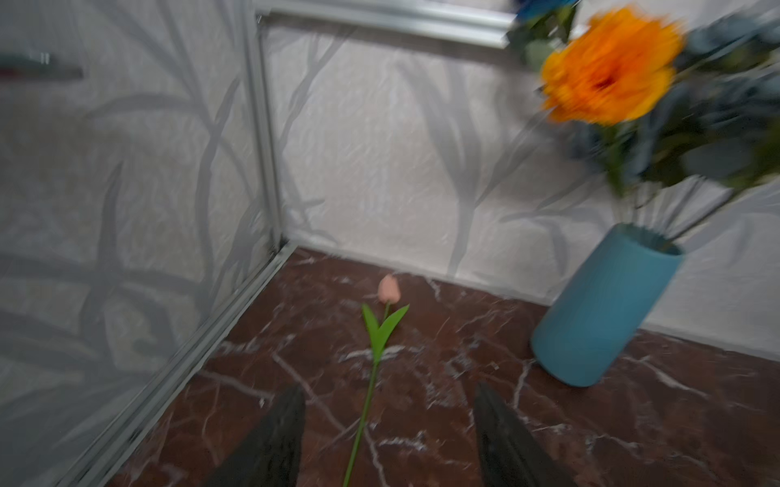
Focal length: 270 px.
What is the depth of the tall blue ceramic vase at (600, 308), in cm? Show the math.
Real size ~ 22.0 cm
Endpoints: (553, 375), (654, 234)
Size in the image = sqrt((654 - 553)**2 + (375 - 234)**2) = 173 px
Depth = focal length * real size / size in the image = 270 * 22.0 / 173 = 34.3 cm
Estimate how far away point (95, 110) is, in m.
0.267
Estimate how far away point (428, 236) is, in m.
0.560
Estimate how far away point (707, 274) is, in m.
0.492
